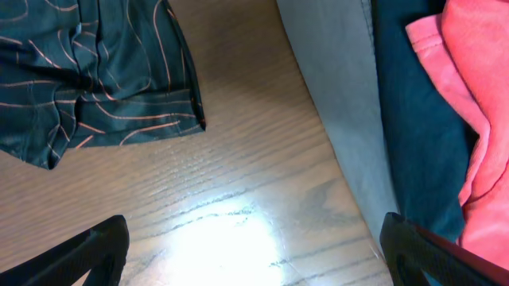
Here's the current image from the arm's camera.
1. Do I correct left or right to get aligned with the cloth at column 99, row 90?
left
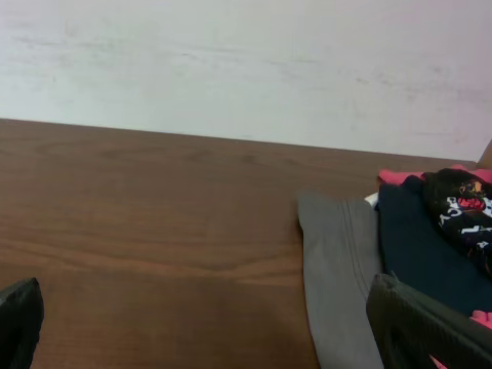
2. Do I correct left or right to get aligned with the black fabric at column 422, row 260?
right
